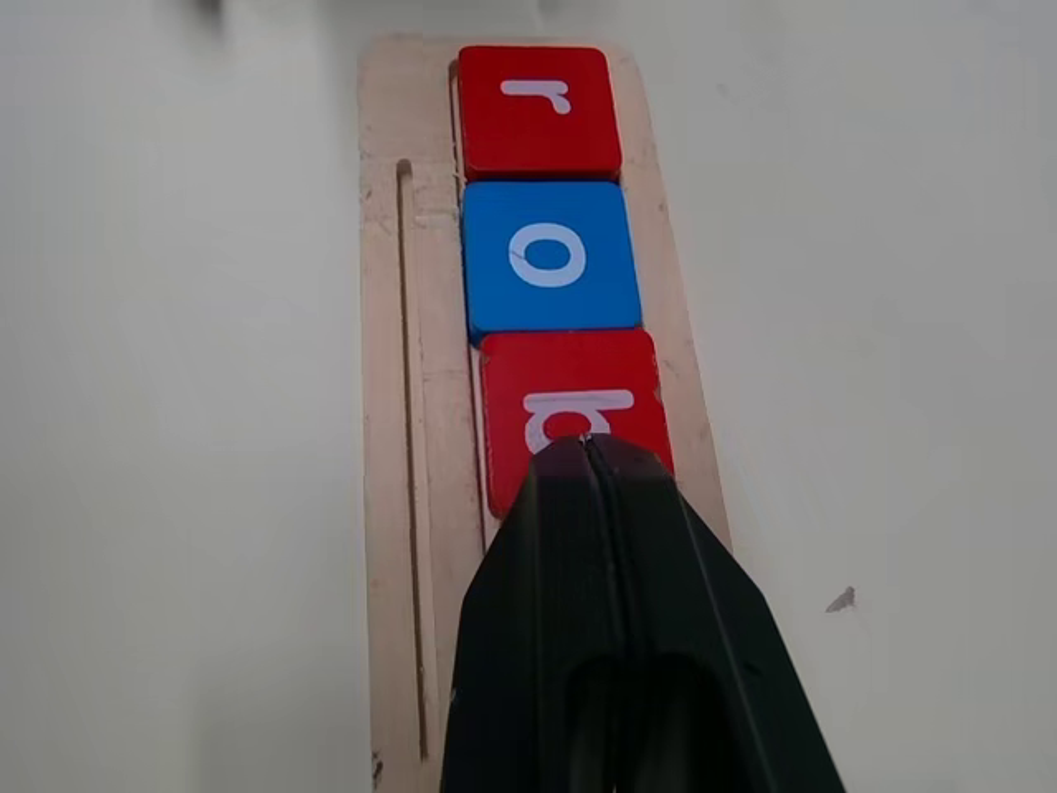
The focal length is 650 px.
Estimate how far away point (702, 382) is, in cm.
12.7
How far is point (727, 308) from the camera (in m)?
0.133
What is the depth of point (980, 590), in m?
0.121
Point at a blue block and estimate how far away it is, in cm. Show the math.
Position in the image: (549, 255)
Opposite edges: (464, 264), (632, 247)
Apparent span = √((632 − 464)² + (264 − 247)²) = 169 px
Physical span ≈ 3.2 cm
Depth = focal length × physical span / apparent span = 650 × 3.2 / 169 = 12.3 cm
